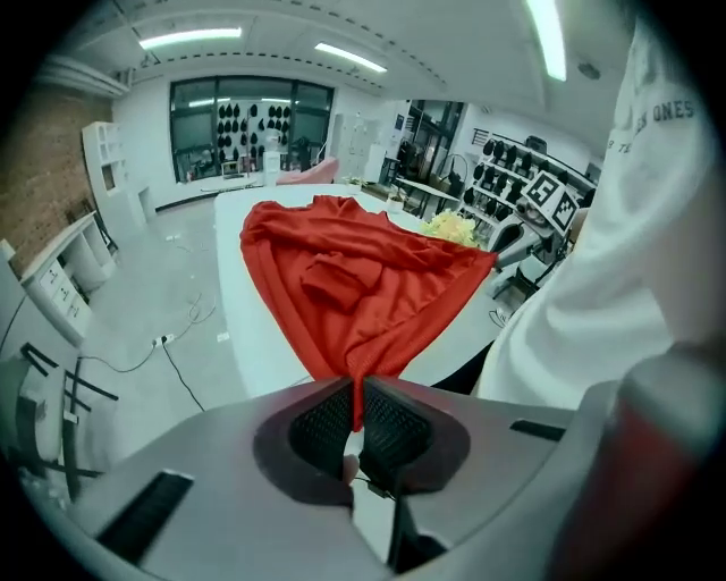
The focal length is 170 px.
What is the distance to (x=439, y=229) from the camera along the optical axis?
415 millimetres

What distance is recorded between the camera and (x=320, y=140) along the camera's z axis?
3.416m

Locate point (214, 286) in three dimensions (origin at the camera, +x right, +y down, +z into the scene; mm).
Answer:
(-1167, -38, 1139)

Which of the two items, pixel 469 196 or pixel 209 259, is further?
pixel 469 196

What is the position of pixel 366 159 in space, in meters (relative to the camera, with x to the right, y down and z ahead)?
(0.187, -3.427, 3.793)

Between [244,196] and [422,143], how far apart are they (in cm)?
706.9

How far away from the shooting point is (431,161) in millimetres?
5545

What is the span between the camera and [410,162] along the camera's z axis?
461.3cm

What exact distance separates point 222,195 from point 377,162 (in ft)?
15.799

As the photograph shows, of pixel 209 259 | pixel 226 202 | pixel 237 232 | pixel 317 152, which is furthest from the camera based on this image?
pixel 317 152

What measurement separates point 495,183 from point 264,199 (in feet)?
10.018

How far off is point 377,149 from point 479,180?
2970 millimetres

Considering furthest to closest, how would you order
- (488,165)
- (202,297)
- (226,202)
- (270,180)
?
(270,180) → (488,165) → (202,297) → (226,202)

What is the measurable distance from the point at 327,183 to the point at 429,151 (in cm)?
603.6

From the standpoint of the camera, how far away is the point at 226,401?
2.158 ft

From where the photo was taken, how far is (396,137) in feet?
13.313

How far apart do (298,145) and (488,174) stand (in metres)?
2.933

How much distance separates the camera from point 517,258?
0.218m

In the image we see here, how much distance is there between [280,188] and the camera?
24.03 inches

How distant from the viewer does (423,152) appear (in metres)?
5.070

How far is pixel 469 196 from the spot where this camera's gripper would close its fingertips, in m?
3.168

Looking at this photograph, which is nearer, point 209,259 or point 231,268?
point 231,268

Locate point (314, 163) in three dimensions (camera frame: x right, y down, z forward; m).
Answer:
(-1.171, -3.325, 3.782)

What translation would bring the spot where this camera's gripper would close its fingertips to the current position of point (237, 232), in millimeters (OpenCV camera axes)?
(-281, -186, 215)

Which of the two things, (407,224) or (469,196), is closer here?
(407,224)

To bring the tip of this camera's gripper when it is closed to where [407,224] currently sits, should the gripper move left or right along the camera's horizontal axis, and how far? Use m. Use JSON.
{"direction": "right", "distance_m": 0.146}
